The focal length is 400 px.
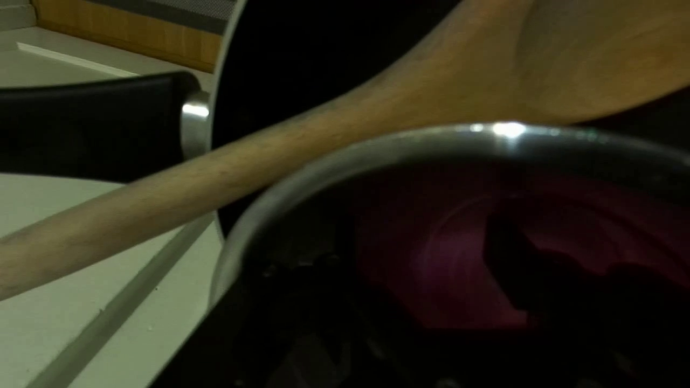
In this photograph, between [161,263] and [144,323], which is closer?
[144,323]

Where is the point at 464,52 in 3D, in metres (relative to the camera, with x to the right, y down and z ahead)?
(0.032, -0.039, 0.107)

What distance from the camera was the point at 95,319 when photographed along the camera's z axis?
30.4cm

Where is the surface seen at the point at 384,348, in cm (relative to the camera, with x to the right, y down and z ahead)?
(0.8, 3.1, 8.0)

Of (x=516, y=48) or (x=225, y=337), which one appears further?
(x=516, y=48)

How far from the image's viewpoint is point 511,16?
0.103 meters

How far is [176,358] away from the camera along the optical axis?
0.275ft

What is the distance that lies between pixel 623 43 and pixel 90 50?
1382mm

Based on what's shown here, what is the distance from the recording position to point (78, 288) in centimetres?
32.4

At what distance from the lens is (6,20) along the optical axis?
114.0 centimetres

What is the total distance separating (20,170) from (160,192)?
0.074 metres

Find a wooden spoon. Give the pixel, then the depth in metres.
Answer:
[301,134], 0.107 metres

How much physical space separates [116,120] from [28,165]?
0.110 feet

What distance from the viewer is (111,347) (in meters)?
0.305

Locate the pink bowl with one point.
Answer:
(453, 269)

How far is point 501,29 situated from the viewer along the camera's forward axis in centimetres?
10.5

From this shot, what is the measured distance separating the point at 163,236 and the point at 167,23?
993mm

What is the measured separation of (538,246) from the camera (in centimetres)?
13.8

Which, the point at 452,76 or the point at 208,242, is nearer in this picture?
the point at 452,76
